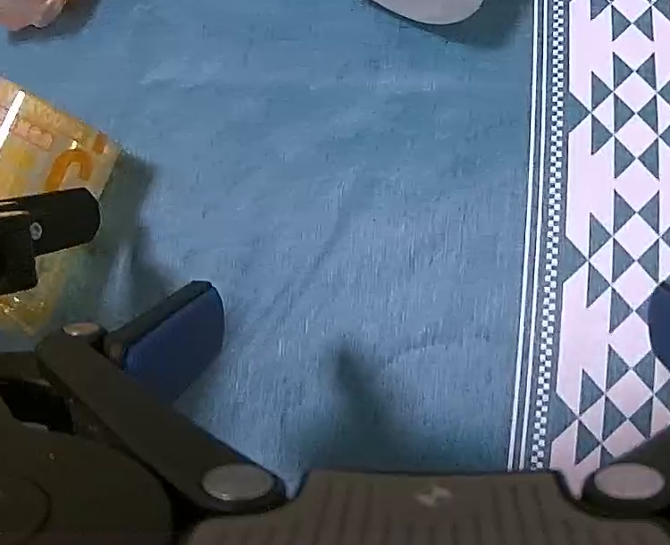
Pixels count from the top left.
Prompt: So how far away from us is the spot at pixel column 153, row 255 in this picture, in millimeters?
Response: 243 millimeters

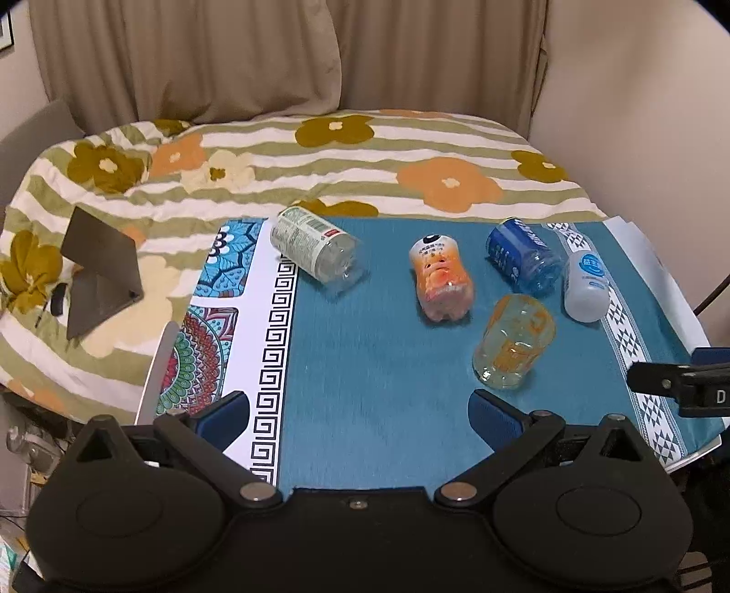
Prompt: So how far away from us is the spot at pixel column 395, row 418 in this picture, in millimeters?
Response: 301 millimeters

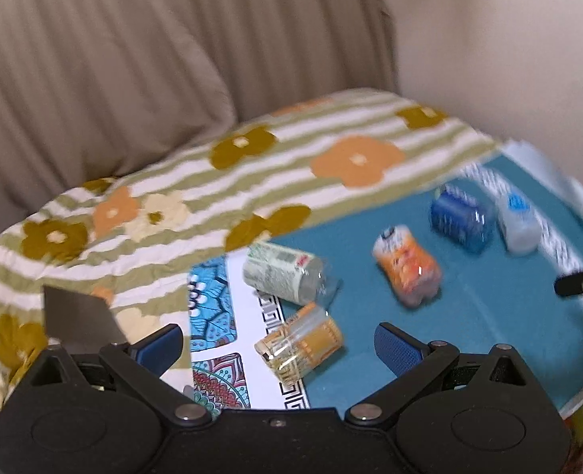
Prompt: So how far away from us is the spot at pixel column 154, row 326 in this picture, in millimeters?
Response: 625 millimeters

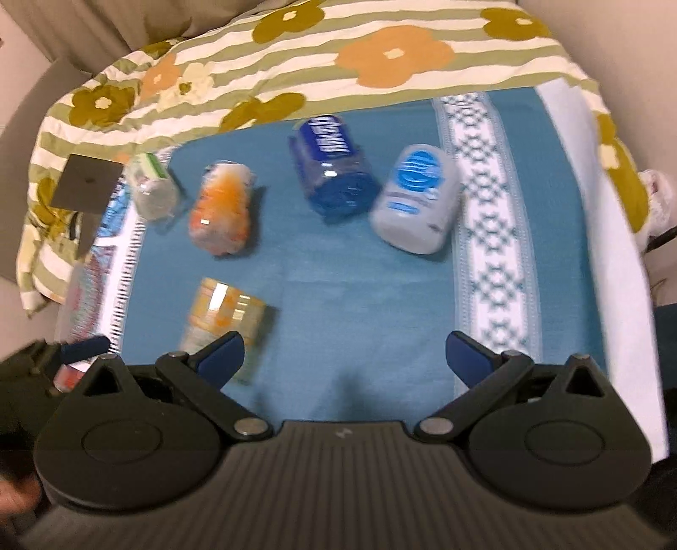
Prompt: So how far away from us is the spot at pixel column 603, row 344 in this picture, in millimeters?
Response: 192 millimeters

